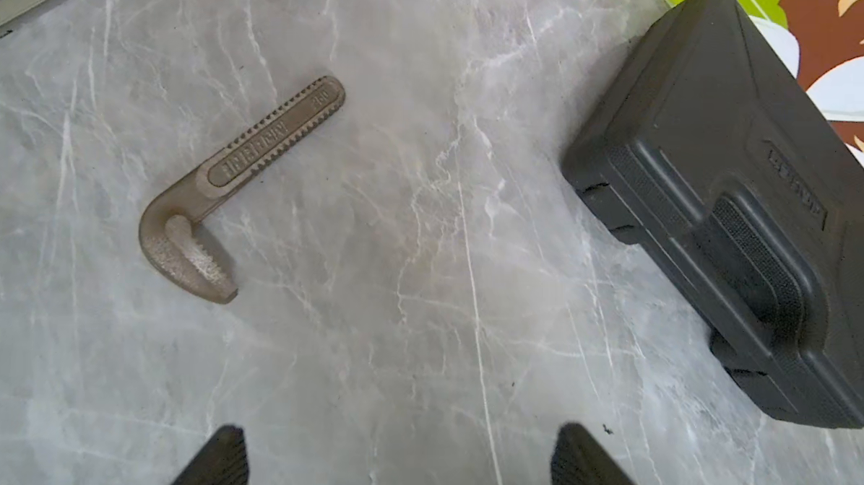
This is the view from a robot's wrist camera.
**fingertips to the bronze metal wrench hook located at (x=230, y=182) under 0.3 m? (yes/no)**
Yes

